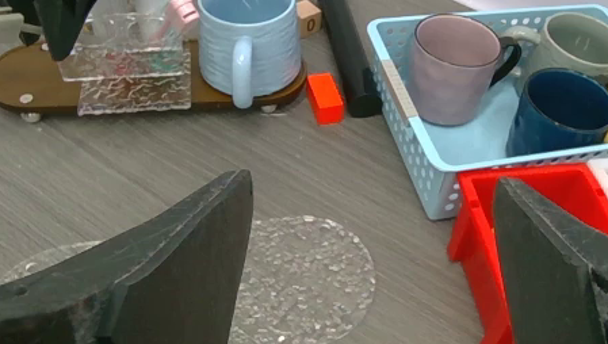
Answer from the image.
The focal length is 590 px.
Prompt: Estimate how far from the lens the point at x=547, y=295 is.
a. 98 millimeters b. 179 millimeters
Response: a.

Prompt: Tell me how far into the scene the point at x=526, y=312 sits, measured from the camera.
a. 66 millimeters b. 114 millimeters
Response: b.

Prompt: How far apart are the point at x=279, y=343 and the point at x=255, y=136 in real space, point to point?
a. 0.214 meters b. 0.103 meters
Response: a.

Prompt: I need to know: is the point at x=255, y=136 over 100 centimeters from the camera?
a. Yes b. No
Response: b.

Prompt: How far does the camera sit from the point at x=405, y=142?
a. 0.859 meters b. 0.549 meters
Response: b.

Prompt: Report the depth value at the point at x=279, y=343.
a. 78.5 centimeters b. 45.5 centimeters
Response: b.

